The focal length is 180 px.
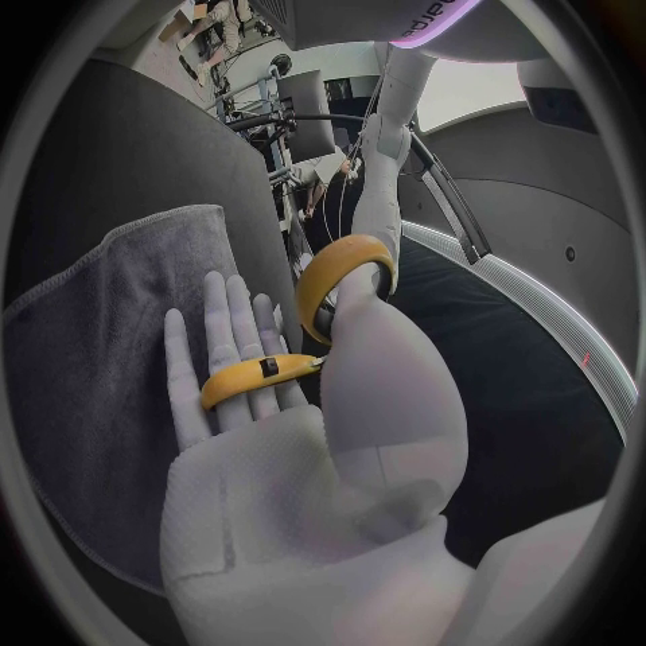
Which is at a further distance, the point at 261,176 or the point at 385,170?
the point at 261,176

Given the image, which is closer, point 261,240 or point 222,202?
point 222,202

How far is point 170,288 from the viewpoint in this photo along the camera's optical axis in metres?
0.134

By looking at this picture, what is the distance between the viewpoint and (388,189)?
342mm

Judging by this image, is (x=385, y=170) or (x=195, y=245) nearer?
(x=195, y=245)

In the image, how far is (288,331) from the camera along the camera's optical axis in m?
0.529

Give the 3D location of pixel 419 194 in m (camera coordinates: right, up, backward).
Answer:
(1.329, 1.360, -1.952)

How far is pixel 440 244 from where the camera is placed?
1863mm

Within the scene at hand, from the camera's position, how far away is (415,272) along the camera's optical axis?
1822 mm

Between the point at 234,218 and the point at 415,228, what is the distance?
105.26 inches

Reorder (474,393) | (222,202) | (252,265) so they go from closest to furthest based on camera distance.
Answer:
(222,202) < (252,265) < (474,393)

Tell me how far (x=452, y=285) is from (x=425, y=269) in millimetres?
385

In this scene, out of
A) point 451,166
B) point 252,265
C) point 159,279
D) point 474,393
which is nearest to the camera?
point 159,279

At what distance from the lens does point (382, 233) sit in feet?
1.061

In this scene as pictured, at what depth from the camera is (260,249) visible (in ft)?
1.315

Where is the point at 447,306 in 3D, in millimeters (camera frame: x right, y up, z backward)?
(1104, 115, -1321)

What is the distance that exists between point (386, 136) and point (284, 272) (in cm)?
44.5

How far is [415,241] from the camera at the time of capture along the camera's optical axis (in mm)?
2386

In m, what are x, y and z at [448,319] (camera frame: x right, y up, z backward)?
(1.032, 0.021, -1.220)

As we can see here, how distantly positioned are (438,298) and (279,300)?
1.518 metres

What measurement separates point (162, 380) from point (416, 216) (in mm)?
2835

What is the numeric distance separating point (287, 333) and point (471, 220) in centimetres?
74.5

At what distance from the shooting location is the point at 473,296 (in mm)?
1286
